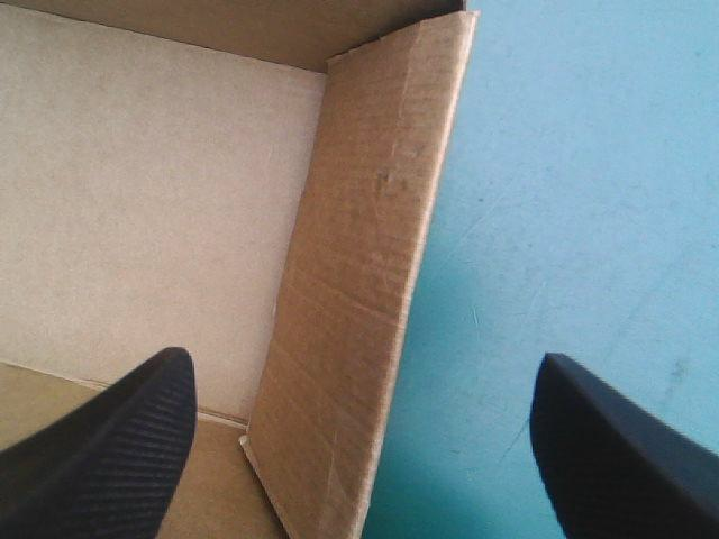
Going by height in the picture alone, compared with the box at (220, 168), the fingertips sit lower.
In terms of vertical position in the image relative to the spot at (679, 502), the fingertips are further up.
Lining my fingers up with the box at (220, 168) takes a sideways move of 2.8 inches to the left.
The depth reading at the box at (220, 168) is 10.9 inches.
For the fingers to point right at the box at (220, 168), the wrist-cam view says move up.
